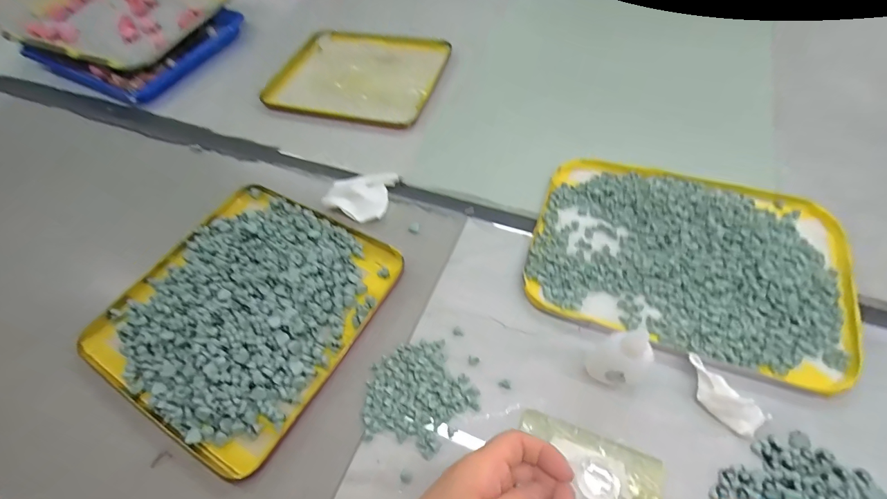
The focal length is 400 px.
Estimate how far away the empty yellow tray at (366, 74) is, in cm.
60.6
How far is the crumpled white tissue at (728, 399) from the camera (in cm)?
31.3
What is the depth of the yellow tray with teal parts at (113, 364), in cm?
39.1
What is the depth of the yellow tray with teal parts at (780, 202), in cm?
38.7
